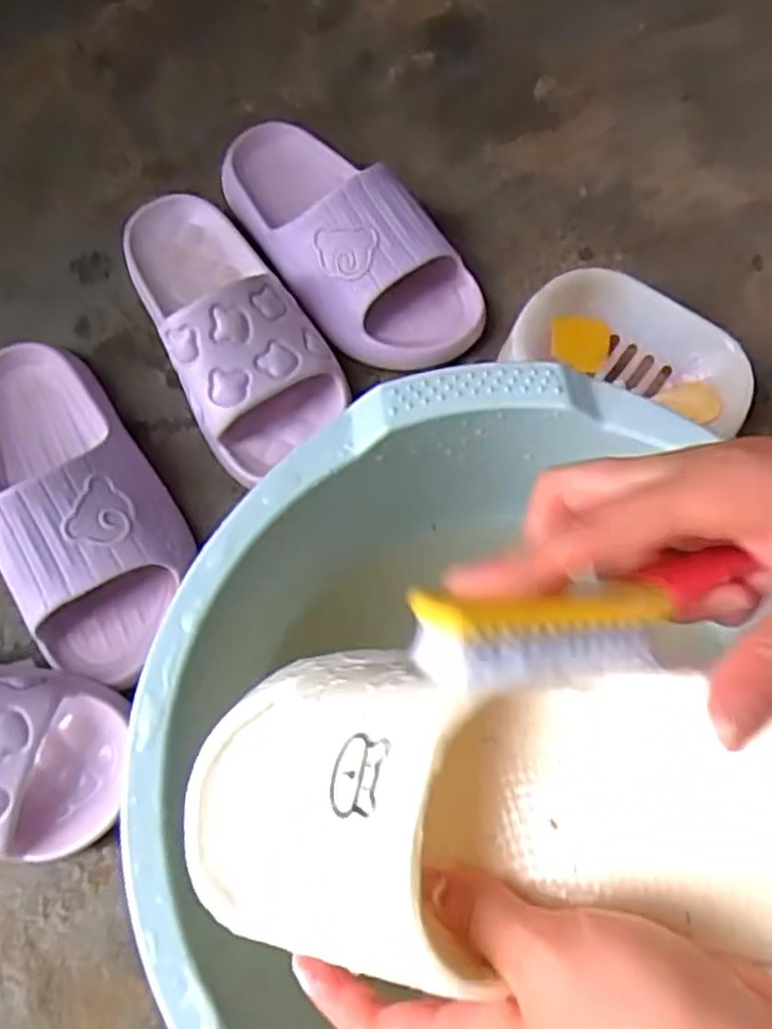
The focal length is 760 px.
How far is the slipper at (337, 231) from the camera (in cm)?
56.7
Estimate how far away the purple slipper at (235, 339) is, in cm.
53.9
